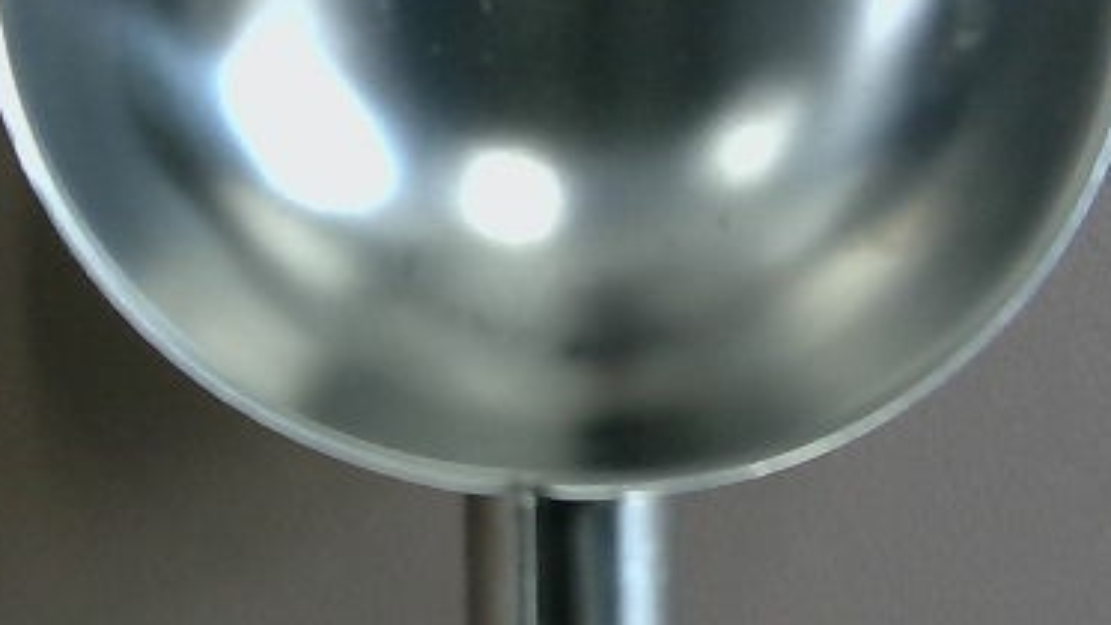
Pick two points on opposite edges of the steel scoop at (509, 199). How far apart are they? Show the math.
Real span ≈ 9.5 cm
Opposite edges: (43, 199), (1088, 199)
Span in pixels = 1088 - 43 = 1045 px
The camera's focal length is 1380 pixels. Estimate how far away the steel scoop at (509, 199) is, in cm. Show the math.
Distance from the camera = focal length * real span / span in pixels = 1380 * 9.5 / 1045 = 12.5 cm
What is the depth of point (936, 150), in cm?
13.2
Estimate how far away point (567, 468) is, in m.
0.108
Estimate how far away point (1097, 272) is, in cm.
16.6
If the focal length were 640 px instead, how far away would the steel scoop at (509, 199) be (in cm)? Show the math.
Distance from the camera = focal length * real span / span in pixels = 640 * 9.5 / 1045 = 5.8 cm
